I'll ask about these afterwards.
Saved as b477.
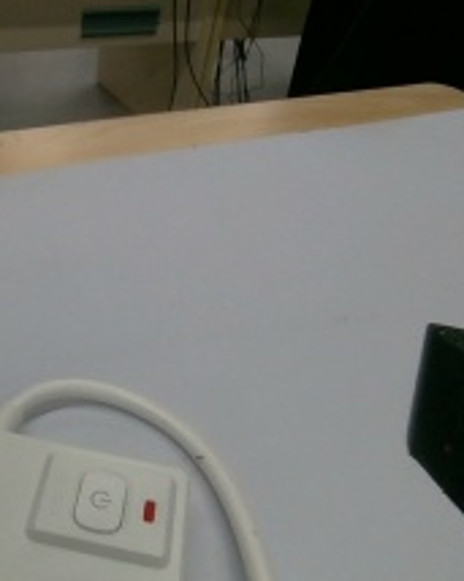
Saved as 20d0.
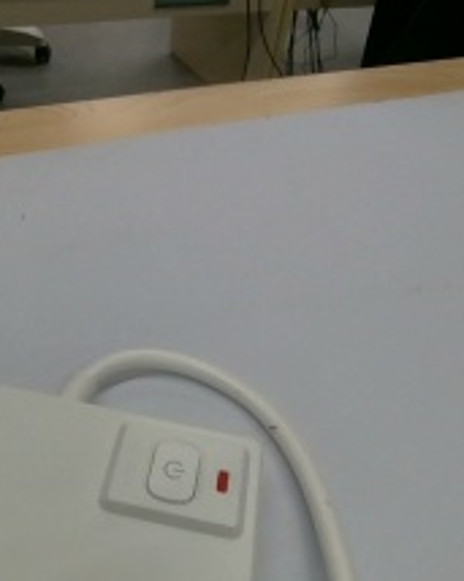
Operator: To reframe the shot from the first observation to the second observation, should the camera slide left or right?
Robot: Left.
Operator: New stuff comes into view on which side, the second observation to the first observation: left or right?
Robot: Right.
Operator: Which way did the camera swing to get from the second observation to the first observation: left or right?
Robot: Right.
